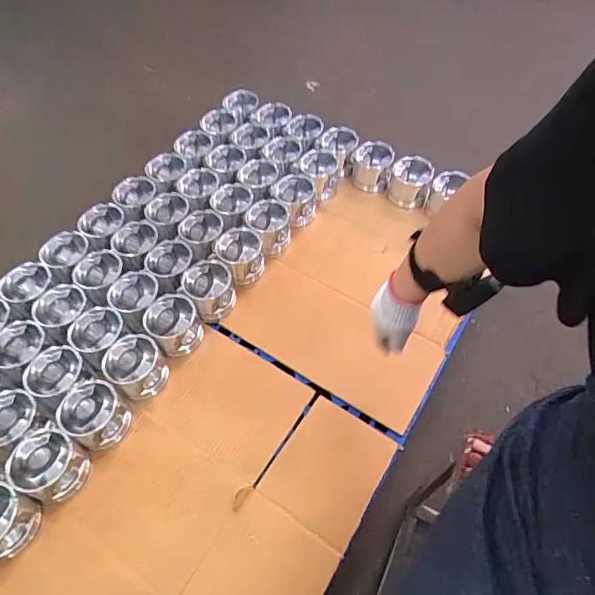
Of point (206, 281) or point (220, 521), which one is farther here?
point (206, 281)

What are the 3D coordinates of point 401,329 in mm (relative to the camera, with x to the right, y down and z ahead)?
(136, 42, 591)

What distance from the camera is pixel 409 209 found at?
107.0 centimetres

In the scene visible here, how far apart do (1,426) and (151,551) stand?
1.060 ft

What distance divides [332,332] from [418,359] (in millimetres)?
178

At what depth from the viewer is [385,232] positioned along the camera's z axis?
1.05 meters

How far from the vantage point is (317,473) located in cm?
74.6

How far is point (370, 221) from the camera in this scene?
106.6 centimetres

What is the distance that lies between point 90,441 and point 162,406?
13.0 cm

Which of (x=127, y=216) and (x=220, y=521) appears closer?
(x=220, y=521)

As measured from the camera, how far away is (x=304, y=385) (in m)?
0.84

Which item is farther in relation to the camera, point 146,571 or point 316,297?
point 316,297

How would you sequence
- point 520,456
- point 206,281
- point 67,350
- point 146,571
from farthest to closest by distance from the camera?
point 206,281 → point 67,350 → point 146,571 → point 520,456

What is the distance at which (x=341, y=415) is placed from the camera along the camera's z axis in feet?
2.64

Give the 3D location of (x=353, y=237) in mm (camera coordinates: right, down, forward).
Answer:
(128, -137, 1043)

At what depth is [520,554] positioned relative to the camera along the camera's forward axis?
35.4 cm

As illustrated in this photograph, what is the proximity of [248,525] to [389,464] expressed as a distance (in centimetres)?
24.8

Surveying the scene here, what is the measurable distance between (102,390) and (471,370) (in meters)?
0.73

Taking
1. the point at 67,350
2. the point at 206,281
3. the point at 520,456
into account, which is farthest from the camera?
the point at 206,281

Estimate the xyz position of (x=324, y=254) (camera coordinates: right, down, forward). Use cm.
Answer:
(6.1, -9.6, 101.8)

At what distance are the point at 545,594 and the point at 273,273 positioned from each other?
748mm

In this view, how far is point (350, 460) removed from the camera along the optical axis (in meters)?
0.76

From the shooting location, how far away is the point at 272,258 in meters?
1.01
